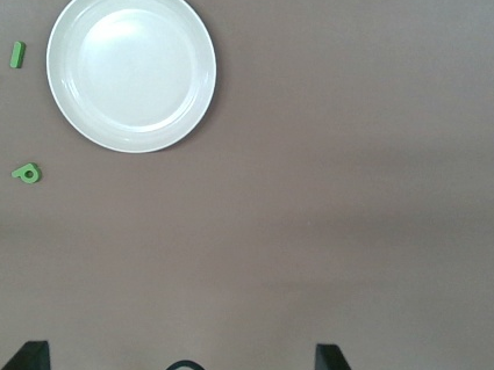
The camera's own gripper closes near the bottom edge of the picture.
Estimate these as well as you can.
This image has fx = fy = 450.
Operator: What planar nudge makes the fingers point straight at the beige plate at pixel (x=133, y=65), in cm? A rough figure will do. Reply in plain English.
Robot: Needs 9 cm left and 17 cm up to point at the beige plate at pixel (x=133, y=65).
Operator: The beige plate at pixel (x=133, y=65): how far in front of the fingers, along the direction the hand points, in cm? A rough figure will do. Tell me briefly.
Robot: About 41 cm.
